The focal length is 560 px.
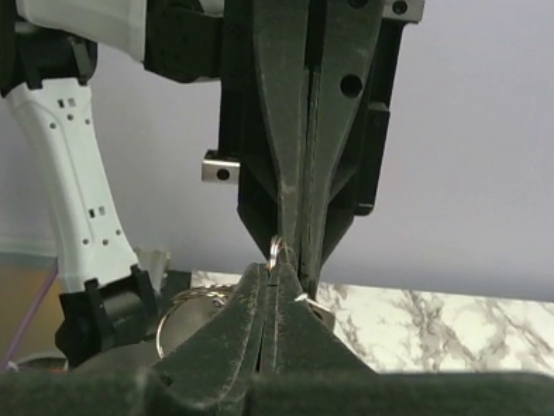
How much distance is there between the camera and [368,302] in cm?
83.5

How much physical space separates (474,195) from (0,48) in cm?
67.9

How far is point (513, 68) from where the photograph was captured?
77.9 cm

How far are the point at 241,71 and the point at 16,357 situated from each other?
536 mm

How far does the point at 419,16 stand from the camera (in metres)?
0.23

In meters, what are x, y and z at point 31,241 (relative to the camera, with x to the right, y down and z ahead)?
(-0.359, 0.049, 0.819)

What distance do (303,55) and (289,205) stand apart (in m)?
0.06

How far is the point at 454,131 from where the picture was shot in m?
0.81

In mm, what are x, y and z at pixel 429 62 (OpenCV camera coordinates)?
(213, -203, 765)

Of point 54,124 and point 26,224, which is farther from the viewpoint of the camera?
point 26,224

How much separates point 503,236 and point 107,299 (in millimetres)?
656

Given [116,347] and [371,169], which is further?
[116,347]

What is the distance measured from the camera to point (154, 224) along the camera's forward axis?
32.95 inches

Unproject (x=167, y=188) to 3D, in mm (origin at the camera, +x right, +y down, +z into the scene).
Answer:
(-160, -29, 813)

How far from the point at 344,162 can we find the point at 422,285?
29.57 inches

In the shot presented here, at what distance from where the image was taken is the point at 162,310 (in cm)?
74.2

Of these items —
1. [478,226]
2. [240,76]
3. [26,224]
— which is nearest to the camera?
[240,76]

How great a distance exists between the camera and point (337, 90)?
198 millimetres

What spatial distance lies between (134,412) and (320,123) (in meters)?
0.17

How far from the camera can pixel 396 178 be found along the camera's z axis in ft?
2.75

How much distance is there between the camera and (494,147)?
32.68 inches

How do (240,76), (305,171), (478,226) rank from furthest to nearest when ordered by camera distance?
(478,226)
(240,76)
(305,171)

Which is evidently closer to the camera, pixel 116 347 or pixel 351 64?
pixel 351 64
